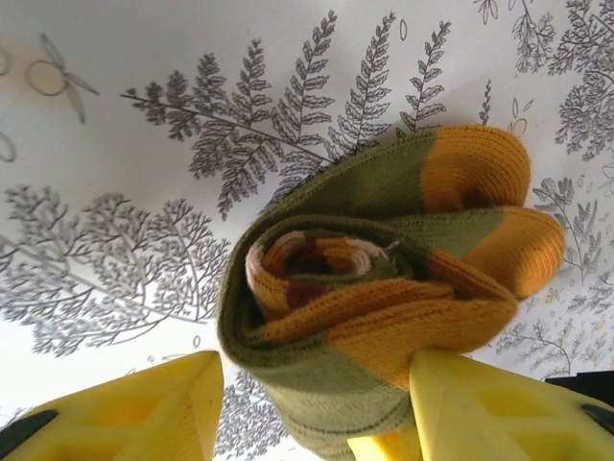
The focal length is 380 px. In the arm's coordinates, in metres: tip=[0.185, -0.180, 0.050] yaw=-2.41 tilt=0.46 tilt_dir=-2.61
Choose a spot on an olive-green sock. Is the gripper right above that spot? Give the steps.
Olive-green sock: pixel (384, 250)
Spot straight below the gripper: (317, 367)
Gap right in the image ≈ 0.025 m
Gap up in the image ≈ 0.022 m
Image right, in the arm's axes = (cos(yaw), sin(yaw)) = (cos(-2.41), sin(-2.41)) = (-0.744, -0.668)
Image up, in the arm's axes = (-sin(yaw), cos(yaw)) = (0.668, -0.744)
Move = gap right × image right + gap up × image up = 0.025 × (-0.744, -0.668) + 0.022 × (0.668, -0.744) = (-0.004, -0.033) m
Target = tip + move = (0.185, -0.180) + (-0.004, -0.033) = (0.181, -0.213) m
Distance to move = √((-0.004)² + (-0.033)²) = 0.033 m
Lined up (within 0.02 m)? 0.033 ≥ 0.02, so no
